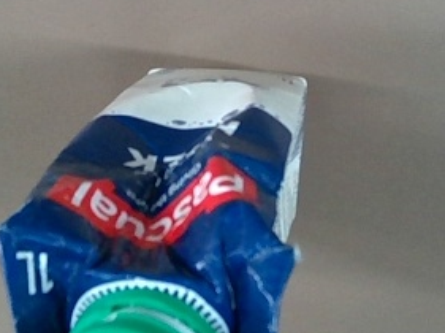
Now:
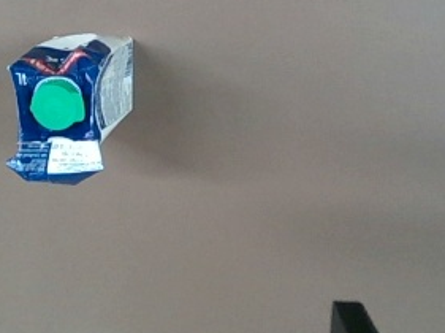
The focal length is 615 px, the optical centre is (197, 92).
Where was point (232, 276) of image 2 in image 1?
out of view
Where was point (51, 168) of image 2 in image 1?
out of view
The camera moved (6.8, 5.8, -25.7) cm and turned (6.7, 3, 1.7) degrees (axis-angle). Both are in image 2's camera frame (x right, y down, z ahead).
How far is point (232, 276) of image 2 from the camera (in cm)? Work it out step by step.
In image 1: out of view, so can't triangulate
Estimated depth ~ 61.4 cm
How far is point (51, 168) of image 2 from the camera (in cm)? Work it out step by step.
In image 1: out of view, so can't triangulate
Estimated depth ~ 38.7 cm
